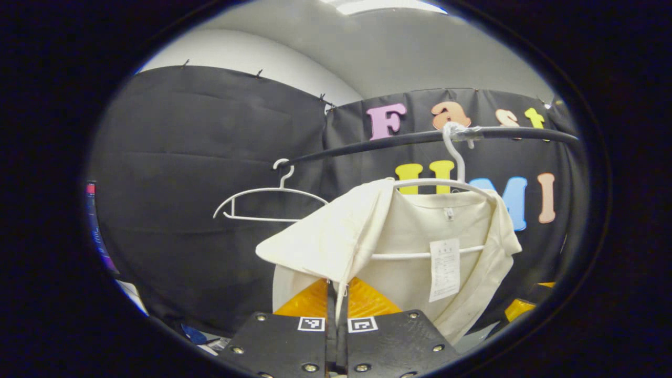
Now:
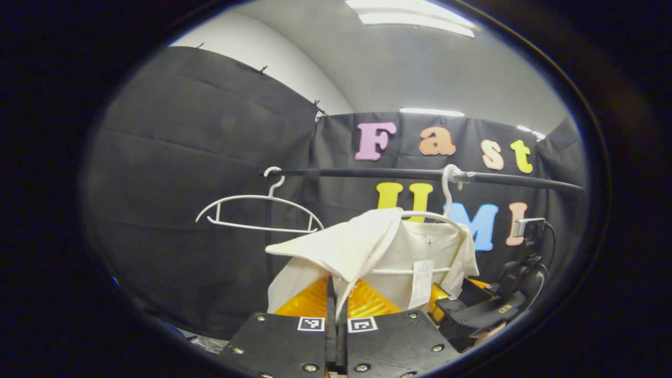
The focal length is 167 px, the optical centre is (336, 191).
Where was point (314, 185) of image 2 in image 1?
[331, 176]
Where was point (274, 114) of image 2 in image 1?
[280, 112]
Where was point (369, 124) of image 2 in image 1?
[377, 108]
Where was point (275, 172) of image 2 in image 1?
[284, 164]
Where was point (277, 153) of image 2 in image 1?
[290, 149]
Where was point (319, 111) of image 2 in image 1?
[327, 104]
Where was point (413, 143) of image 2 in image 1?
[426, 121]
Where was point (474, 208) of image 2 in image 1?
[502, 183]
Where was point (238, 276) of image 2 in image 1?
[264, 275]
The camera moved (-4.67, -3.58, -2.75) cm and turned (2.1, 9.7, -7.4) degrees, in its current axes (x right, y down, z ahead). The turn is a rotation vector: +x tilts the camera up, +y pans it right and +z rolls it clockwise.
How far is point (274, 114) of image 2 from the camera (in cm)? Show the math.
In image 1: (280, 112)
Lens distortion: too large to triangulate
Estimated depth ≈ 91.9 cm
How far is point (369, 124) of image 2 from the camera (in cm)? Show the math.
In image 1: (377, 108)
Lens distortion: too large to triangulate
Estimated depth ≈ 113.1 cm
